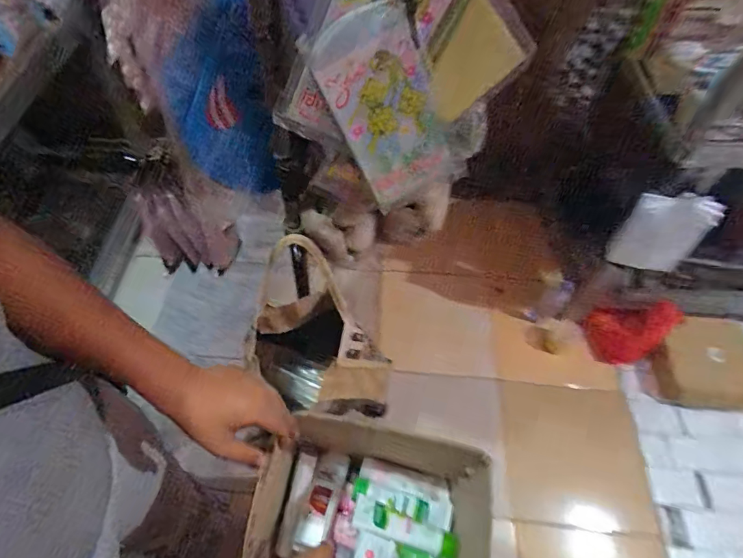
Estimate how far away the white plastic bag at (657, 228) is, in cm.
108.2
